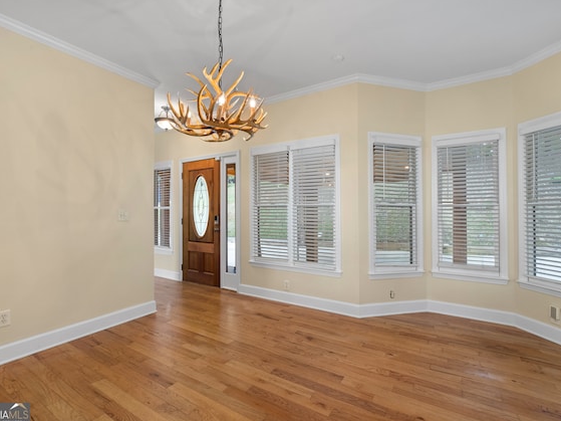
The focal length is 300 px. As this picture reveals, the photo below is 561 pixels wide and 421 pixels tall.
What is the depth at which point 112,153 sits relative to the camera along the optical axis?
346cm

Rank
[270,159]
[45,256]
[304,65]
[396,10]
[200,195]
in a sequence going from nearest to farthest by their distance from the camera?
[396,10]
[45,256]
[304,65]
[270,159]
[200,195]

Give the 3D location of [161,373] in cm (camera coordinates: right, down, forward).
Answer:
(-96, 132, 242)

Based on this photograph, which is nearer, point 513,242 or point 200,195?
point 513,242

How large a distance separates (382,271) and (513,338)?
1.44 m

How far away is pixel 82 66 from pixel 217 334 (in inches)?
125

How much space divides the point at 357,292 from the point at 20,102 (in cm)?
398

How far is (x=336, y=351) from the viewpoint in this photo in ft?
9.11

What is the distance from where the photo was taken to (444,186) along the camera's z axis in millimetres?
3744

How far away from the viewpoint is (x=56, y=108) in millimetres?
2963

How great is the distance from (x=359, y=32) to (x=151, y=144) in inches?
110

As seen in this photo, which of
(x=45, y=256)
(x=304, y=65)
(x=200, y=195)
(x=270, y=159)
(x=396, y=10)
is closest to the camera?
(x=396, y=10)

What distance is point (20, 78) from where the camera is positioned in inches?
107

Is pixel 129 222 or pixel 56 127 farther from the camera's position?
pixel 129 222

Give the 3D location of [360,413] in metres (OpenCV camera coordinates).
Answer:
(0.53, 1.33, 1.93)

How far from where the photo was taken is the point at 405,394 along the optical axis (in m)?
2.12

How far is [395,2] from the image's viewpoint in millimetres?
2347

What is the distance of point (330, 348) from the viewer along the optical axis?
2837 mm

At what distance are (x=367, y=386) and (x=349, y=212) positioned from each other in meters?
2.00

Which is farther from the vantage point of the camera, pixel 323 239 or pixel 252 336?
pixel 323 239

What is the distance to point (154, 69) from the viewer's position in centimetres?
350

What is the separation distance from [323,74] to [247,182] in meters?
1.88

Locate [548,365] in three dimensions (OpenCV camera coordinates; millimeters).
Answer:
(2302, 1327, 2490)
